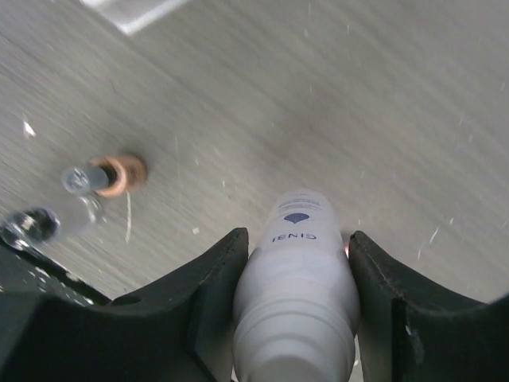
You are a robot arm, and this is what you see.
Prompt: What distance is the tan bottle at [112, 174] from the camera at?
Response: The tan bottle at [112, 174] sits about 29.4 cm away.

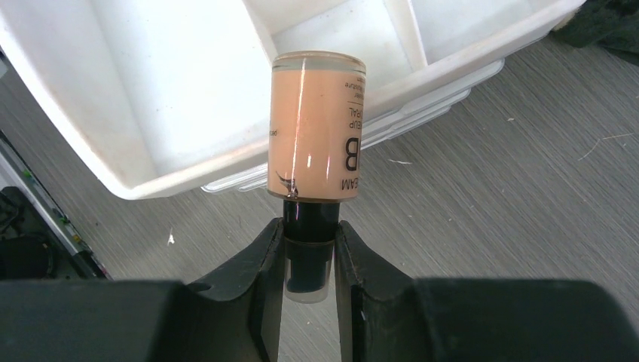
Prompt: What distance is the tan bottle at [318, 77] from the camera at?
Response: The tan bottle at [318, 77] sits about 11.2 cm away.

